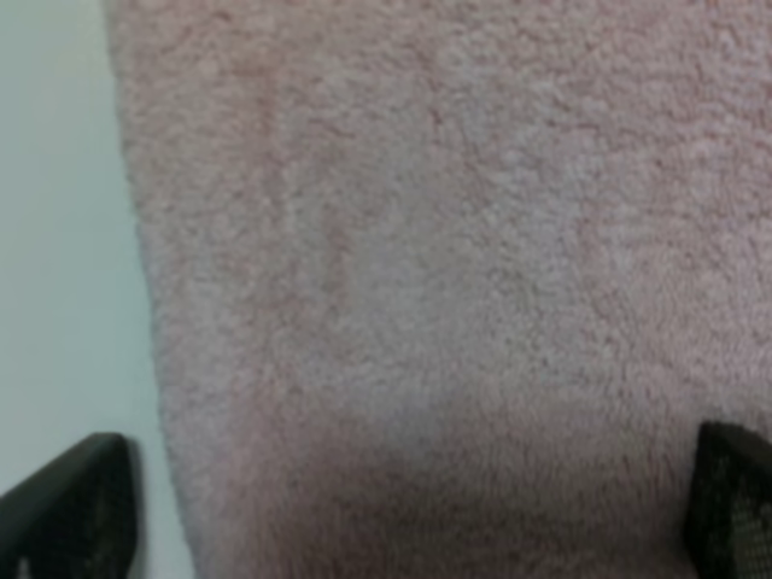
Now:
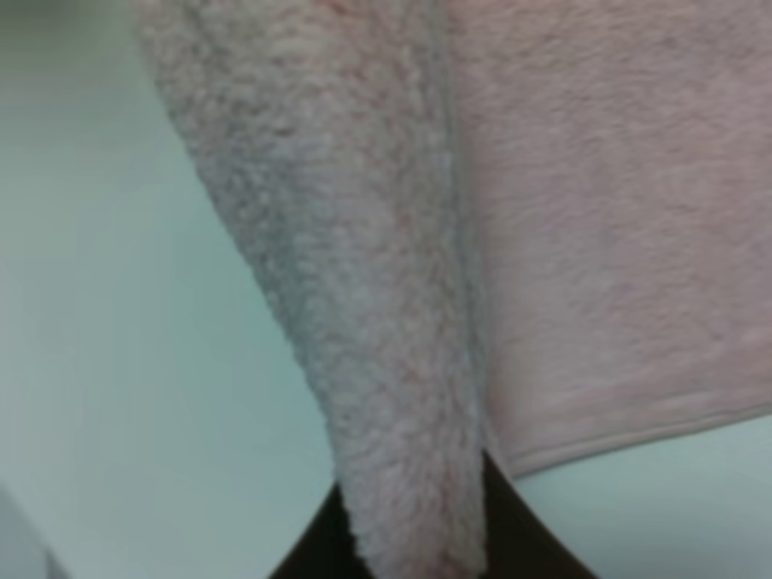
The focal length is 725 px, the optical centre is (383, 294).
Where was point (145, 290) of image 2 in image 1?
out of view
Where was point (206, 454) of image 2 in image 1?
out of view
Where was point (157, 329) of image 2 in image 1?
out of view
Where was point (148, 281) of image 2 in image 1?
out of view
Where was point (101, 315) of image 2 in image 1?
out of view
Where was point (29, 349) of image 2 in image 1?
out of view
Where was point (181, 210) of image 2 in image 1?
out of view
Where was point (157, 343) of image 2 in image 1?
out of view
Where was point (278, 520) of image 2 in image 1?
out of view
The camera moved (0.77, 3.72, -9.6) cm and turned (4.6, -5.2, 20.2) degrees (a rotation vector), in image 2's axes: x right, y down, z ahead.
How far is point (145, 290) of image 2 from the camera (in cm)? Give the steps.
Same point in image 1: out of view, so can't triangulate
Depth by eye ≈ 20.7 cm
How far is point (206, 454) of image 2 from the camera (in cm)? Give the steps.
Same point in image 1: out of view, so can't triangulate
Depth by eye ≈ 21.5 cm
